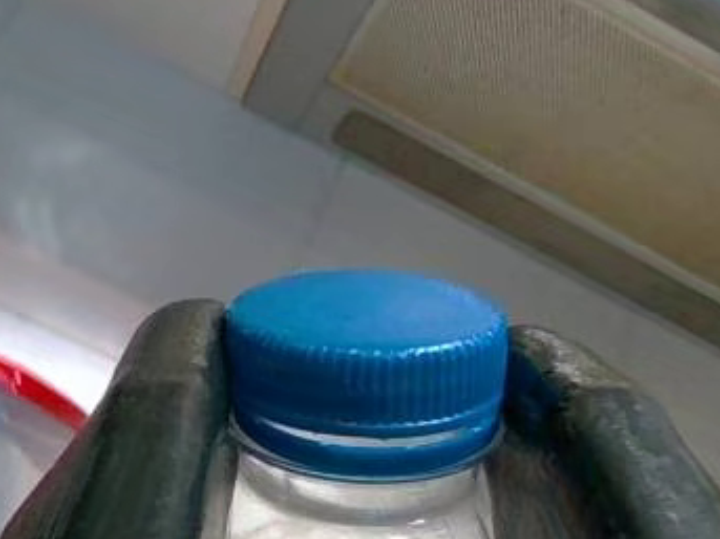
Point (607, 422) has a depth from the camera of 7.1 cm.
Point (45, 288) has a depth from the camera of 59.6 cm.
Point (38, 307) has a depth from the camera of 59.1 cm.
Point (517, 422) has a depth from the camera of 8.3 cm.
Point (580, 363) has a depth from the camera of 8.3 cm.
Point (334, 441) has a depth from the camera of 7.6 cm.
